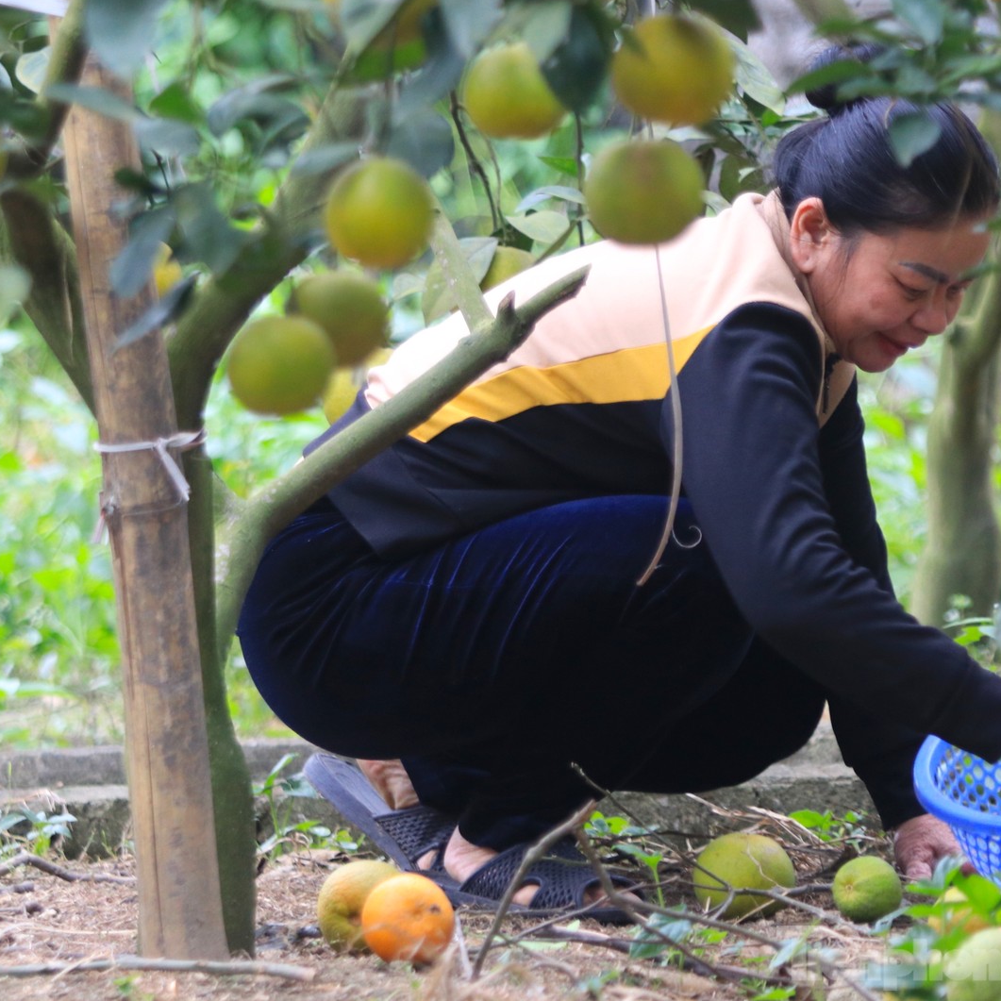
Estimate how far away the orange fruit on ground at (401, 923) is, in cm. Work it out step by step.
Edges: (360, 917), (454, 917)
Physical size ≈ 8.1 cm
Size in the image = 454 − 360 = 94 px
Focal length ≈ 5980 px
Depth = focal length × physical size ÷ size in the image = 5980 × 8.1 ÷ 94 = 515.3 cm
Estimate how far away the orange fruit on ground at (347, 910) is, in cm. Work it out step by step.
Edges: (378, 860), (335, 950)
Physical size ≈ 8.7 cm
Size in the image = √((378 − 335)² + (950 − 860)²) = 100 px
Depth = focal length × physical size ÷ size in the image = 5980 × 8.7 ÷ 100 = 520.3 cm
